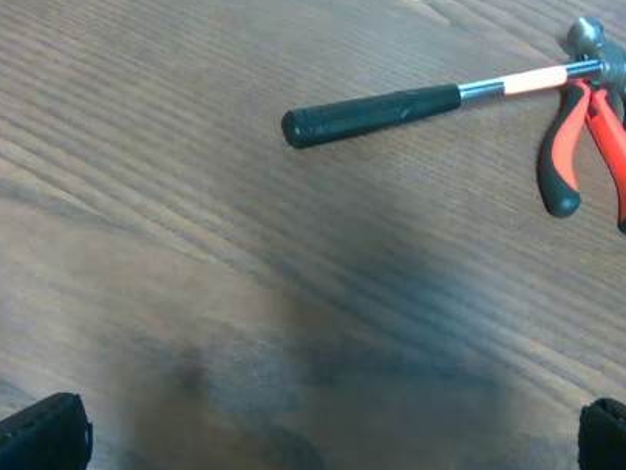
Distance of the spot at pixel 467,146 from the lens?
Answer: 9.2 inches.
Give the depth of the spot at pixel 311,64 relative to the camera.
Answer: 9.6 inches.
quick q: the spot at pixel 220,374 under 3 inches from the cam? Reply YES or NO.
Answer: NO.
